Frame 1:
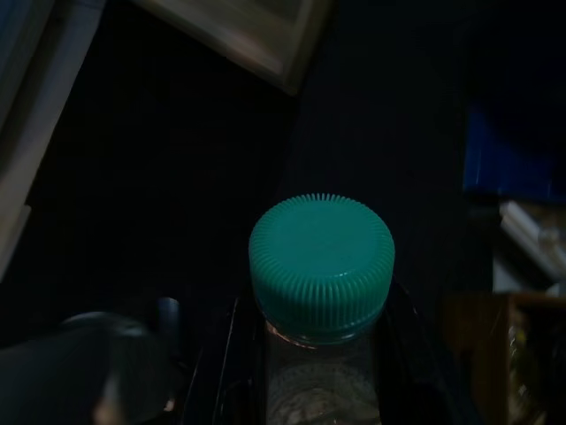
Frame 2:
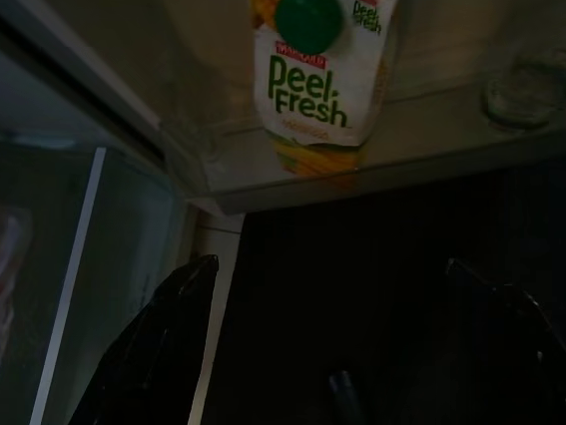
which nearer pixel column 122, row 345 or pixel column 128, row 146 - Pixel column 122, row 345
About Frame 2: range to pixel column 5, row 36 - 266 millimeters
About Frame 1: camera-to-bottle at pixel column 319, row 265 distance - 66 millimeters
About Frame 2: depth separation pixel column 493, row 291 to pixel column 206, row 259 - 21 millimeters
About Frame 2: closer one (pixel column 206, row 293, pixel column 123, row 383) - Pixel column 123, row 383
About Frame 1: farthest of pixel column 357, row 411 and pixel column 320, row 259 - Pixel column 357, row 411
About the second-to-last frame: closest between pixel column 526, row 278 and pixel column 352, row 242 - Pixel column 352, row 242
